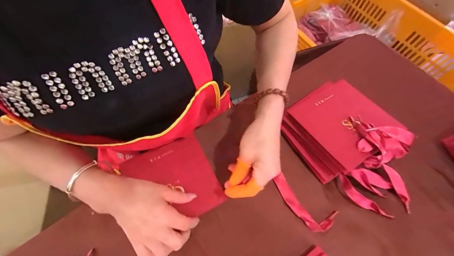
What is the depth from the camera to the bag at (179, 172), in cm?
33.8
